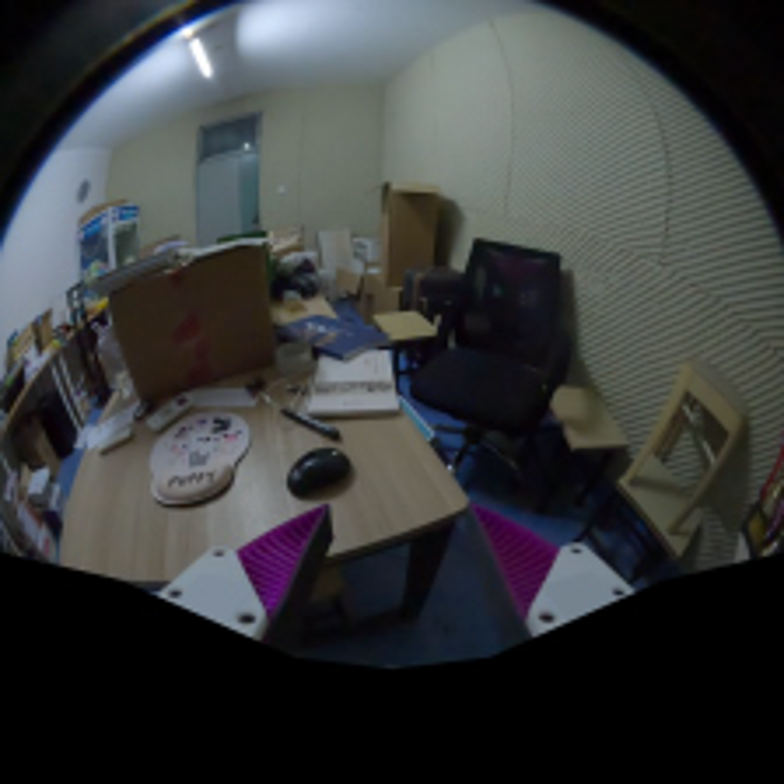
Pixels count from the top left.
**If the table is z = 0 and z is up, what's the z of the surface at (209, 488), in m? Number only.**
0.018

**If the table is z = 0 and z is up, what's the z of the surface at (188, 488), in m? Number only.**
0.022

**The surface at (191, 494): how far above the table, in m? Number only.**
0.018

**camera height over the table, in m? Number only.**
0.369

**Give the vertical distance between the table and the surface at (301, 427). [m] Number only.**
0.000

